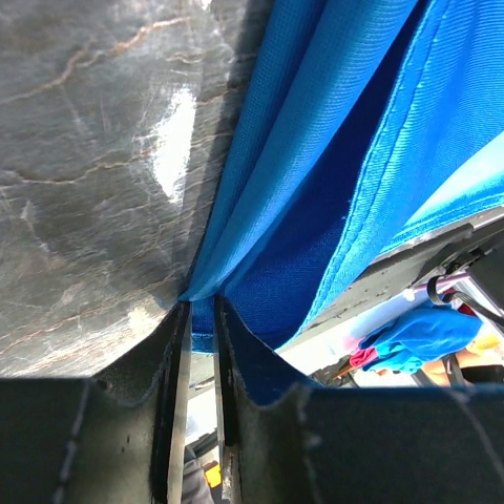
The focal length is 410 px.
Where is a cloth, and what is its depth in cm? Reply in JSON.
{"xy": [427, 333], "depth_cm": 75.2}
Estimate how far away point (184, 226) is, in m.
0.11
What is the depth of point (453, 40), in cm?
8.7
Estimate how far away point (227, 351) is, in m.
0.10
